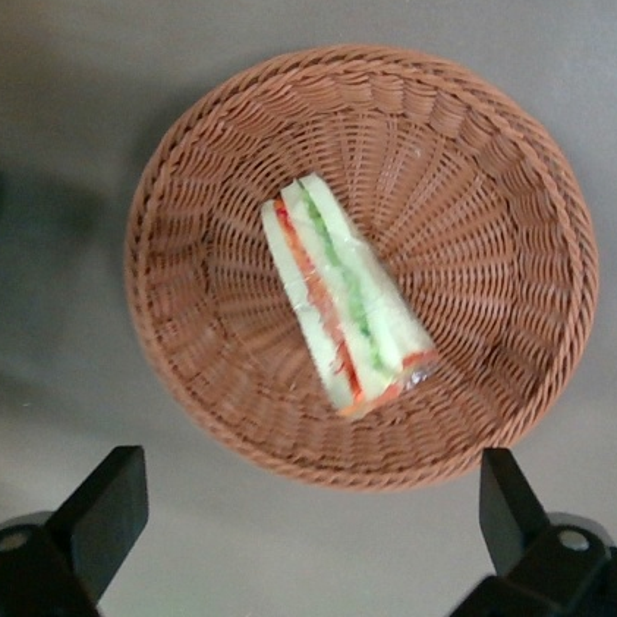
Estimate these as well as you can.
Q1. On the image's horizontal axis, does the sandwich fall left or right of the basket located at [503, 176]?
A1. left

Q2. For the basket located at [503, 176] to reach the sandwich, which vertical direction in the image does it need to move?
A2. down

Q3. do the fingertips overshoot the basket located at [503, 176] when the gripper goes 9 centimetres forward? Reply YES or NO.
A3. NO

